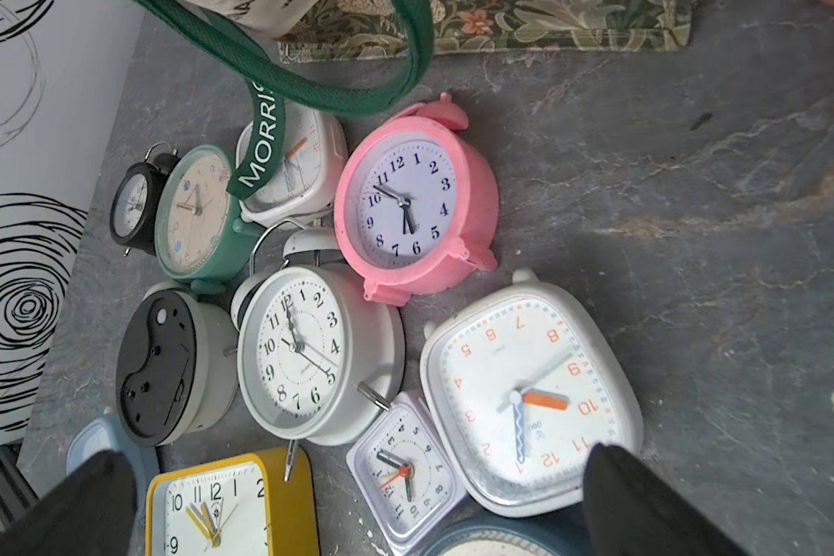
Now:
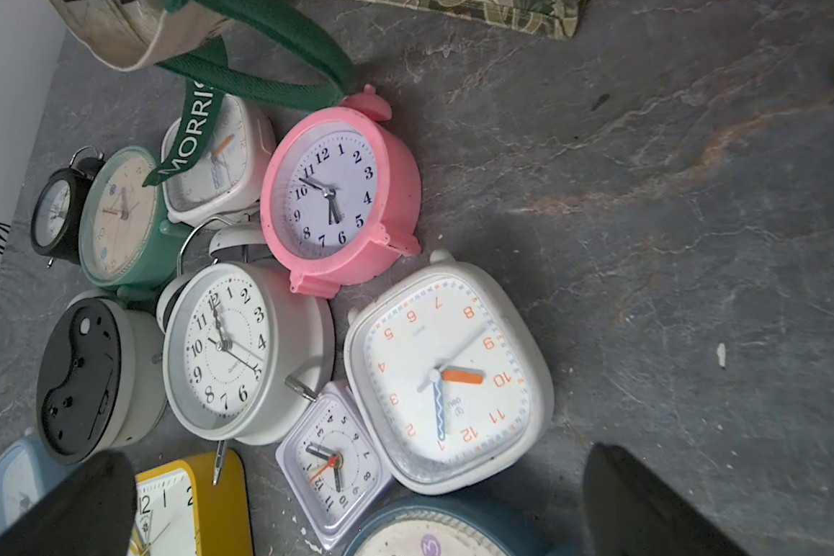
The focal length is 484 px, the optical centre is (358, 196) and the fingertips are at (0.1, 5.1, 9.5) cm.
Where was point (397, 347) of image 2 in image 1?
[475, 364]
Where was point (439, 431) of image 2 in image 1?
[518, 453]
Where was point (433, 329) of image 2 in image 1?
[514, 349]
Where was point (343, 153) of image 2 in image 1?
[418, 163]
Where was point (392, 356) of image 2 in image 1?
[470, 373]
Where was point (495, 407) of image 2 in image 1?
[579, 434]
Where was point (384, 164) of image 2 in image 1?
[464, 177]
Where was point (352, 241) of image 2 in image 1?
[428, 253]
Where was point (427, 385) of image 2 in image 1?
[507, 406]
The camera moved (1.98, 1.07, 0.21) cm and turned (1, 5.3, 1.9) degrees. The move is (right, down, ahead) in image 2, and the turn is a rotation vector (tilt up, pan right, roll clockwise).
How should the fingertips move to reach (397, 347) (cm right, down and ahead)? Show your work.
Match in image 1: (475, 364)
Lens distortion: small
With the camera's turn undone = (475, 364) rotated by (-1, -5.3, -1.9) degrees = (435, 367)
Shift in x = 435 − 397 = 38 px
Pixels from centre = 435 − 358 = 77 px
Depth = (focal length × move right − pixels from centre × move ahead) ÷ shift = (484 × 1.98 − 77 × 0.21) ÷ 38 = (958.32 − 16.17) ÷ 38 = 942.15 ÷ 38 = 24.8 cm
Right of the camera ≈ 2.0 cm
Down from the camera ≈ 7.2 cm
Offset = (right, down, depth) − fingertips = (2.0, 7.2, 24.8) − (0.1, 5.1, 9.5) = (1.9, 2.1, 15.3) cm
Would closing now pinch that exact spot? no
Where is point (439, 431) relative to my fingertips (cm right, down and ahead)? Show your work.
Match in image 1: (518, 453)
Lens distortion: small
With the camera's turn undone = (518, 453) rotated by (-1, -5.3, -1.9) degrees = (479, 452)
Shift in x = 479 − 439 = 40 px
Pixels from centre = 479 − 358 = 121 px
Depth = (focal length × move right − pixels from centre × move ahead) ÷ shift = (484 × 1.98 − 121 × 0.21) ÷ 40 = (958.32 − 25.41) ÷ 40 = 932.91 ÷ 40 = 23.3 cm
Right of the camera ≈ 3.9 cm
Down from the camera ≈ 10.6 cm
Offset = (right, down, depth) − fingertips = (3.9, 10.6, 23.3) − (0.1, 5.1, 9.5) = (3.8, 5.5, 13.8) cm
Would closing now pinch that exact spot? no
